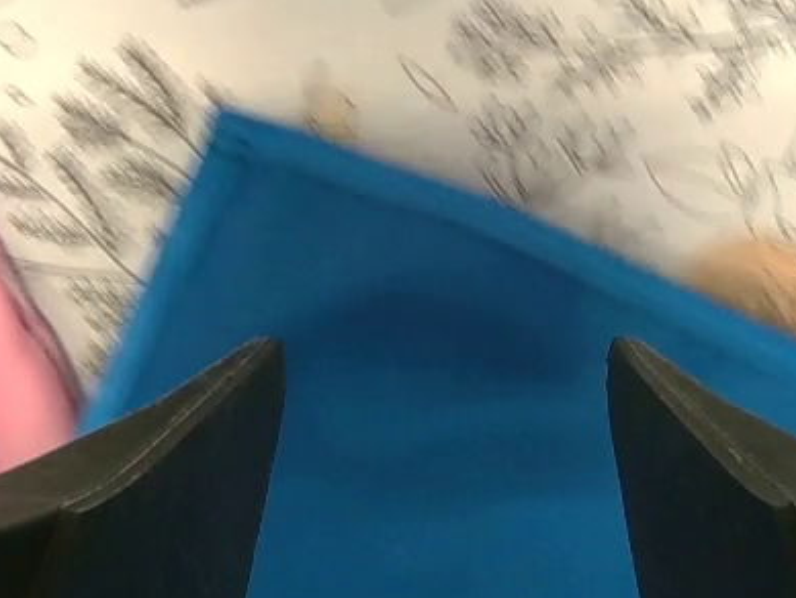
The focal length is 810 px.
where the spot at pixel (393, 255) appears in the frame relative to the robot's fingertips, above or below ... Above.
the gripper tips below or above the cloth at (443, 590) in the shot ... Above.
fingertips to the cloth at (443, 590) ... 88mm.
